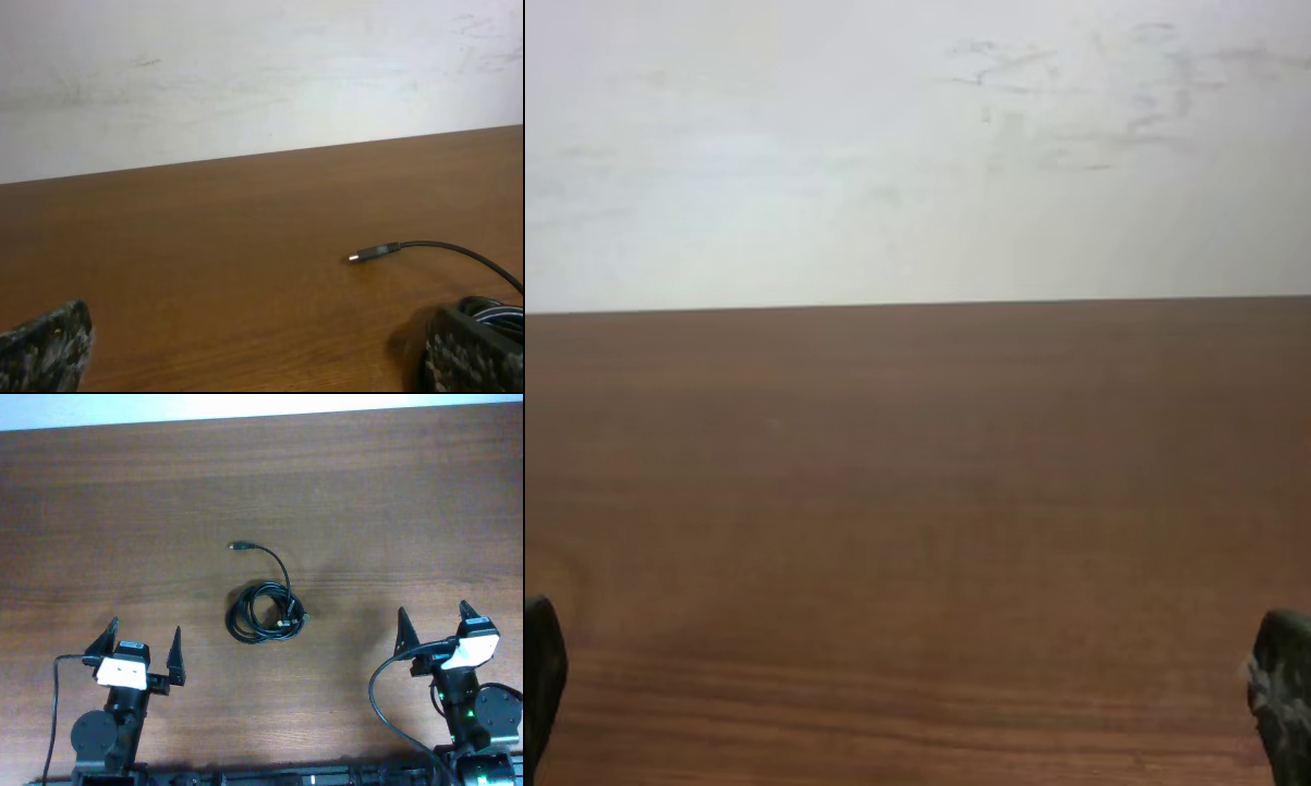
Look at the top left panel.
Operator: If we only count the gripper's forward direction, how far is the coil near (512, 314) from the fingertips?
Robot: About 5.3 inches.
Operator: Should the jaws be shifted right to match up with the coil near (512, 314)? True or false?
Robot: True.
